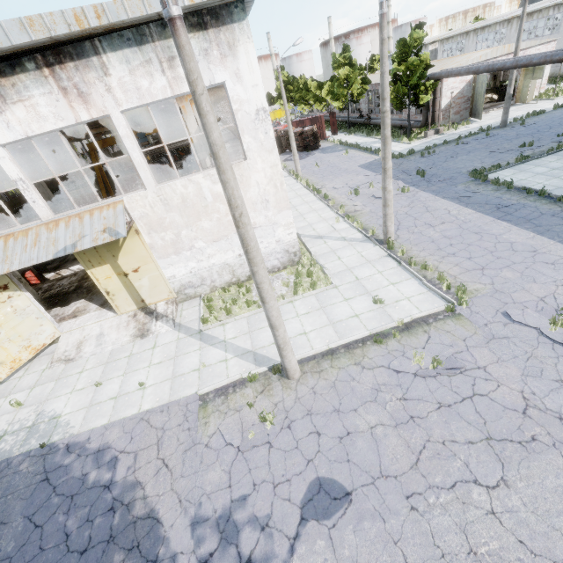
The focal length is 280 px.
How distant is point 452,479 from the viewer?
19.2 feet

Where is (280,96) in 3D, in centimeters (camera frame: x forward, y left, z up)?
(5978, 28, 3932)

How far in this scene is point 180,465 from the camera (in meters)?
7.40

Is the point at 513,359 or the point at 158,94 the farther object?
the point at 158,94

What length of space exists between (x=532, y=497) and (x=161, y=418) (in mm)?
9152

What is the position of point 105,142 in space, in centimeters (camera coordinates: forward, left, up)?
(2656, 1664, 1316)

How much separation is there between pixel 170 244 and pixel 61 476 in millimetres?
8446

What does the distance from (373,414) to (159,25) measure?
42.8 ft

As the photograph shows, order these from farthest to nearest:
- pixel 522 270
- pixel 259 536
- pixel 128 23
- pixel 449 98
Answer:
pixel 449 98
pixel 522 270
pixel 128 23
pixel 259 536

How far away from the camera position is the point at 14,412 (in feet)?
34.3

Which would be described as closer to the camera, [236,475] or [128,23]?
[236,475]

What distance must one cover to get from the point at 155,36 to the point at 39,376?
13.6 metres

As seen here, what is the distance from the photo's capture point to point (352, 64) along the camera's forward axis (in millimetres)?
36125

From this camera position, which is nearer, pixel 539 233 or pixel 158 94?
pixel 158 94

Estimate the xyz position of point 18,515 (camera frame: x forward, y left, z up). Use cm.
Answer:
(734, 685, -609)

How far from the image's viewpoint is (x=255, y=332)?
35.9 feet

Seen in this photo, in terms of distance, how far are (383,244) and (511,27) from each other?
52809mm

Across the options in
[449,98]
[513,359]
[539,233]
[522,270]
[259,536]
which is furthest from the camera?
[449,98]

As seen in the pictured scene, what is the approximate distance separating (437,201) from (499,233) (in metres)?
4.76

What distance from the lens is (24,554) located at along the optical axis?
6.57 meters

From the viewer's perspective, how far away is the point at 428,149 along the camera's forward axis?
24.9m

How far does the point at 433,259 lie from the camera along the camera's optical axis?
12.0m

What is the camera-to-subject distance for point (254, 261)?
21.0ft
